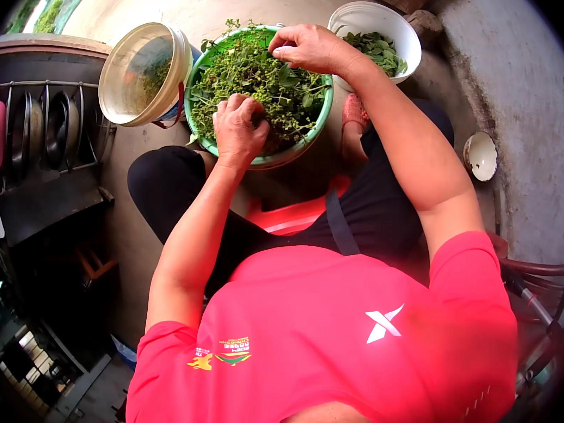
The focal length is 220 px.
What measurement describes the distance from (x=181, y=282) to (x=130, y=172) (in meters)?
0.226

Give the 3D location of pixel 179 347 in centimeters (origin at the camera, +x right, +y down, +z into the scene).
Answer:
(-10.8, 14.5, 17.8)

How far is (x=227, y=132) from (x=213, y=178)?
0.078 m

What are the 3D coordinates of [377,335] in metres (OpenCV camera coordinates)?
(0.087, 0.110, 0.157)

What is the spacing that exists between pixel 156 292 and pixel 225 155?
237 millimetres

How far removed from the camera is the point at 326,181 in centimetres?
78.7

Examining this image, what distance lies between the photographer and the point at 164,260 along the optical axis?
0.278 meters

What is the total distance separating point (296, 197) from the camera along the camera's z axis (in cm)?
82.4

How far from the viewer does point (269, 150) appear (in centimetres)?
43.0

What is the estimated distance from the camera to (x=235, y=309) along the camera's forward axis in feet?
0.706

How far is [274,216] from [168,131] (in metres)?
0.608

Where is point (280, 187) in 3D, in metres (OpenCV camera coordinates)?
(-0.007, -0.092, 0.821)

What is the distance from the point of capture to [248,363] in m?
0.160

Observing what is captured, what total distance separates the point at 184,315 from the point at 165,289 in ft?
0.148

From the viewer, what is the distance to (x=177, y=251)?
28.1 centimetres

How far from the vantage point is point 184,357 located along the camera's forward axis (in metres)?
0.165

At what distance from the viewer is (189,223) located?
296 millimetres
